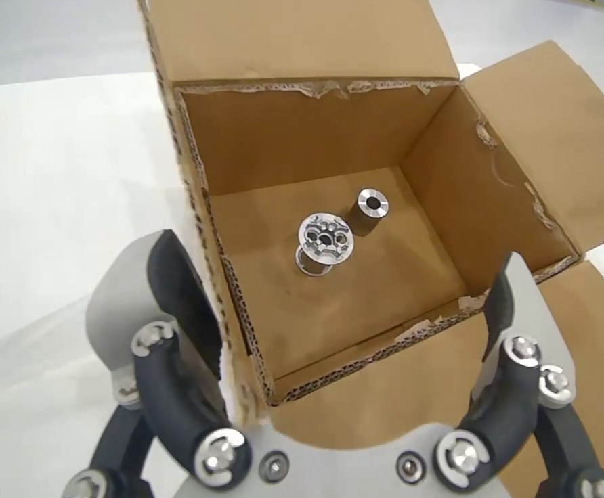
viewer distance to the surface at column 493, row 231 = 13.4 in
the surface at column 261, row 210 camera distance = 15.3 in
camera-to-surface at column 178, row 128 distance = 8.8 in
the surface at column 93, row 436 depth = 11.0 in
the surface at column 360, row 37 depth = 11.9 in
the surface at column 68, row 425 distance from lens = 11.0 in
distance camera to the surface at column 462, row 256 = 15.5 in
